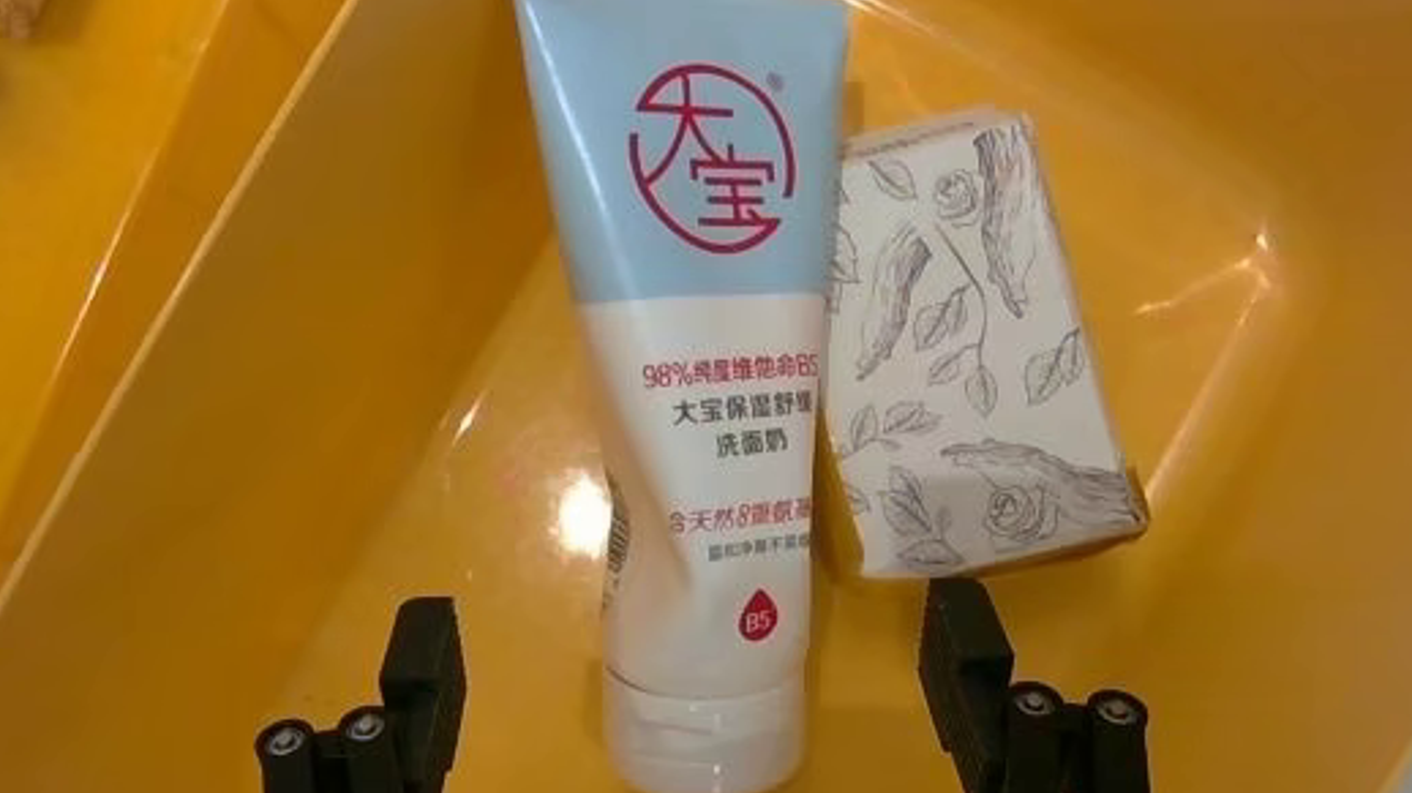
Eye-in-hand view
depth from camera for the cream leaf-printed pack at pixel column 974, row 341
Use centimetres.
About 21.7 cm.
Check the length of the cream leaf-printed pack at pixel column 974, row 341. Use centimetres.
I make the cream leaf-printed pack at pixel column 974, row 341 about 9.1 cm.
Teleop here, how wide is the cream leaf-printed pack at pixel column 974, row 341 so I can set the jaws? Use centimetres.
About 5.2 cm.
